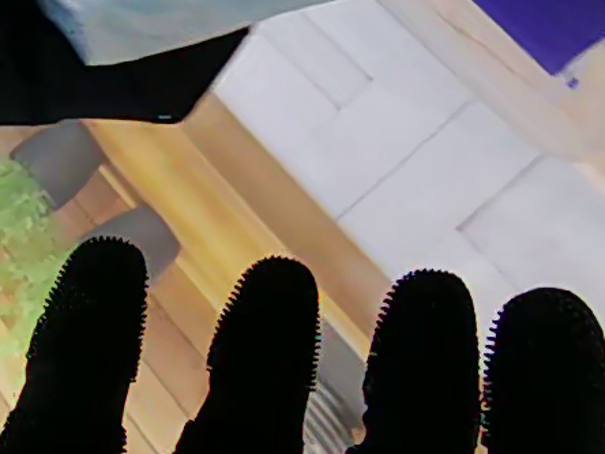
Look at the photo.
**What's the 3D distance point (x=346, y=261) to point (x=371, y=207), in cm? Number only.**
4

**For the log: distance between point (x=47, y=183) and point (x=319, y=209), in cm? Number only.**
18

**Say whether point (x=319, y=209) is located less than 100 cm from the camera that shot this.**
Yes

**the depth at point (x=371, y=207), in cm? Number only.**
46

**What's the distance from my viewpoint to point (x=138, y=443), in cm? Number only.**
43

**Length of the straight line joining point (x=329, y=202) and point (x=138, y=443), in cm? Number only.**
18

